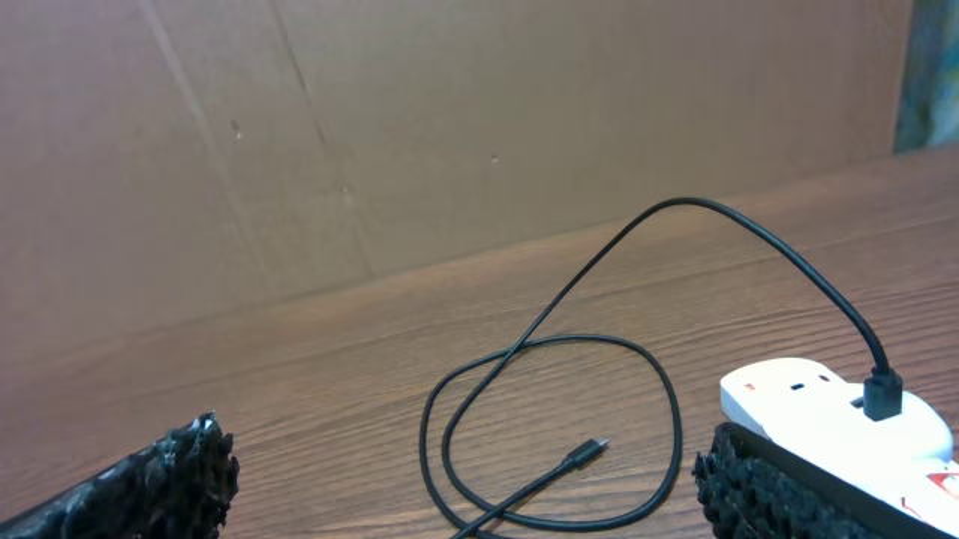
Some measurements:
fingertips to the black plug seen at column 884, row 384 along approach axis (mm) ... 97
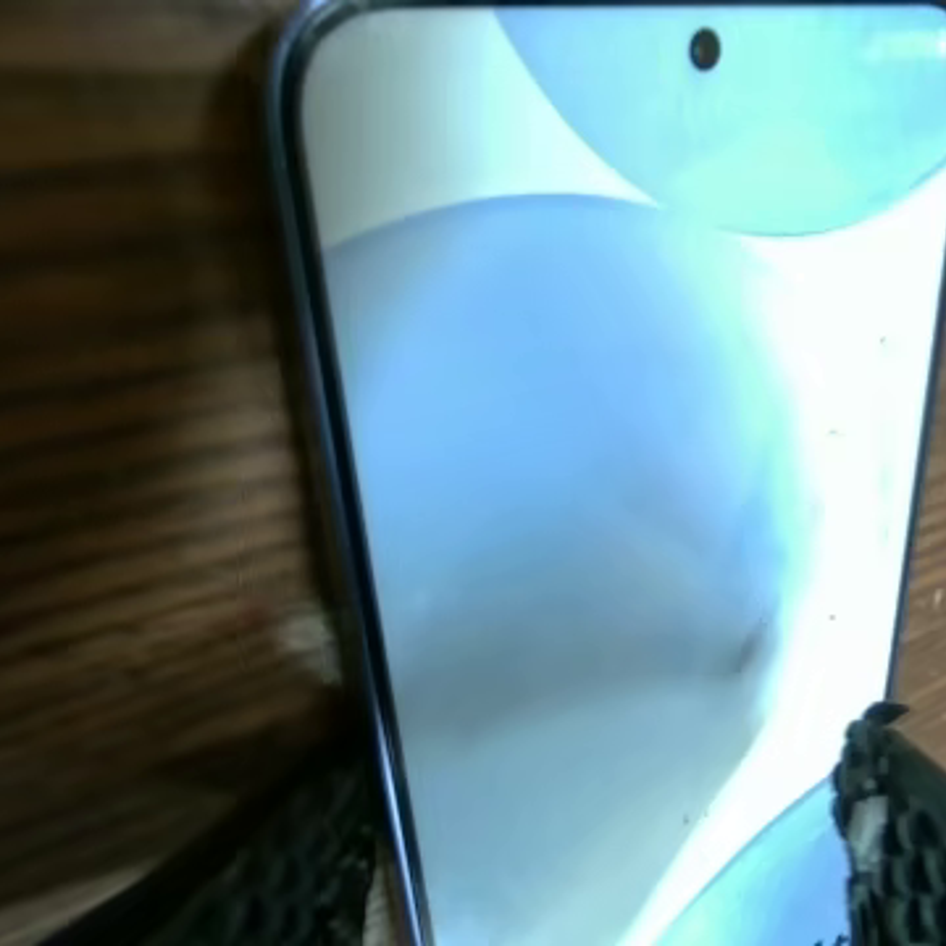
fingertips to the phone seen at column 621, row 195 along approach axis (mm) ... 13
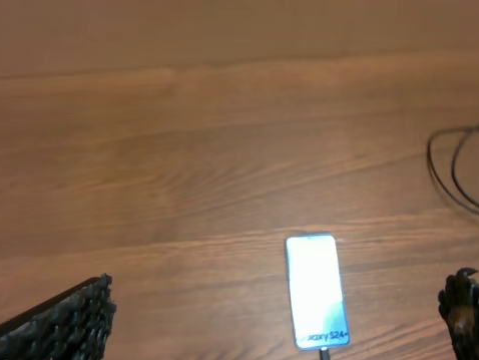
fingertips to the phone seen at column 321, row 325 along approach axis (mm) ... 252
